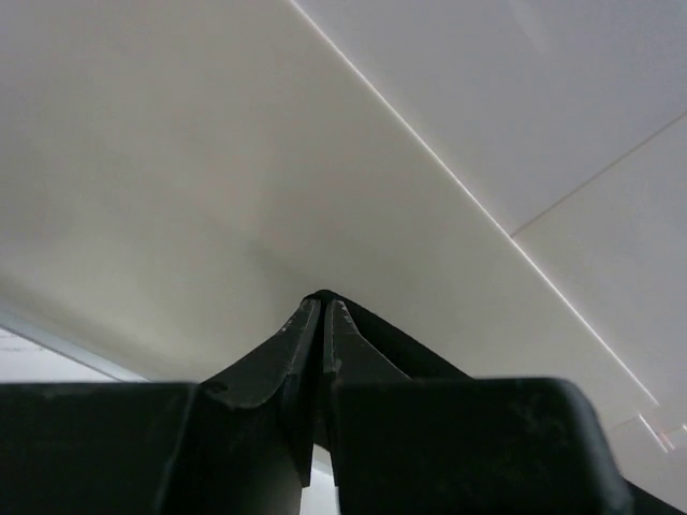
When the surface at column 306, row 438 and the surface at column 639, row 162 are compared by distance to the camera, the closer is the surface at column 306, row 438.
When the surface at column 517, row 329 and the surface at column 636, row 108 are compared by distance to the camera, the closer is the surface at column 636, row 108.
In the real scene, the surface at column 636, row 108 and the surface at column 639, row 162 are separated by 2.8 in, point to point.
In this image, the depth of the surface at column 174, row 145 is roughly 17.5 in.
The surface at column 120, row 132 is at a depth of 17.0 in.
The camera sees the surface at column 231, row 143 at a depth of 17.5 in.
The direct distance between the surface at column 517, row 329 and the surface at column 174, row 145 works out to 21.4 in.
